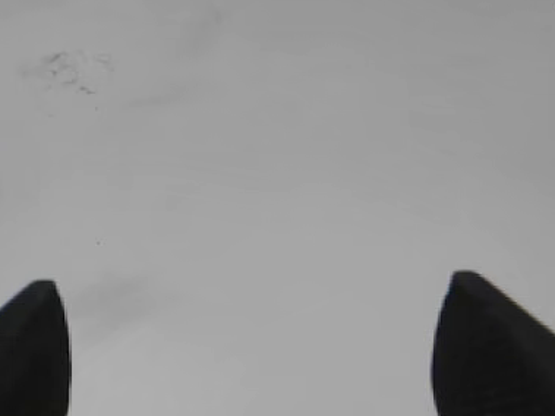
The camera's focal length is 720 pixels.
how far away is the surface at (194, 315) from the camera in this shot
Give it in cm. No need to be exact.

Close to 36 cm.

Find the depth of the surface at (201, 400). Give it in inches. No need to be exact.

Depth: 13 in.

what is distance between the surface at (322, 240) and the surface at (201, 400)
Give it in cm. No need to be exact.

Approximately 11 cm.

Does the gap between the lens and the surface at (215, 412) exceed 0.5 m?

No.

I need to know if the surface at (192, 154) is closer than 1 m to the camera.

Yes.

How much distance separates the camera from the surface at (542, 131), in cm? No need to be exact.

It's roughly 44 cm from the lens.

